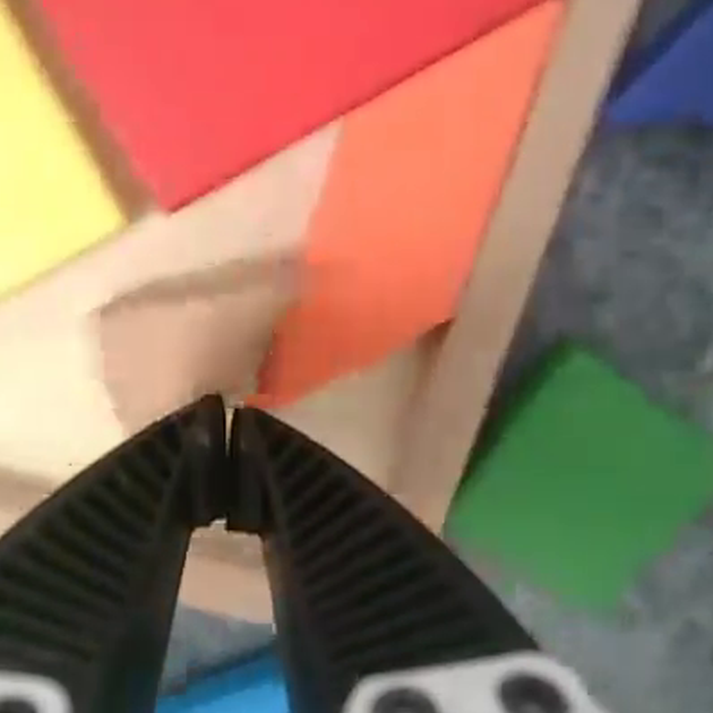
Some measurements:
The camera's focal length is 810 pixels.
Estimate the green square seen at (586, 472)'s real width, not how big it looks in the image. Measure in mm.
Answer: 38 mm
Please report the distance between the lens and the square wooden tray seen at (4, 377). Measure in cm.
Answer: 13.7 cm
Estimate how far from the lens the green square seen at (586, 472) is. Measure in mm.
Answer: 135 mm
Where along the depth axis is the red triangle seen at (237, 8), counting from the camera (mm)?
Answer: 121 mm
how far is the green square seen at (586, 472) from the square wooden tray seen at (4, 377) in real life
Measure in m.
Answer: 0.098 m
